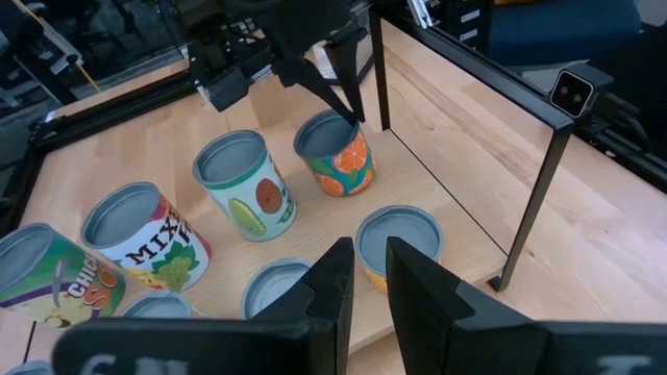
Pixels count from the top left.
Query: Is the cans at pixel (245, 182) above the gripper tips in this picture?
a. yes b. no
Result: a.
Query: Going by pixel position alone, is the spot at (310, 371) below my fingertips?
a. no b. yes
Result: b.
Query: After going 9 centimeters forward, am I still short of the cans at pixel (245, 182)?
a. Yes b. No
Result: a.
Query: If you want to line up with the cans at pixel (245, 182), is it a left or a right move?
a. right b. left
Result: b.
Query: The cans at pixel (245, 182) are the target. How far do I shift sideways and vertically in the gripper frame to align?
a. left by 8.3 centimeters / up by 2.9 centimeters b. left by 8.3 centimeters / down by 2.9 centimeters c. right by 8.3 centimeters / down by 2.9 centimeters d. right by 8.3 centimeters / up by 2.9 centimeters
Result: b.
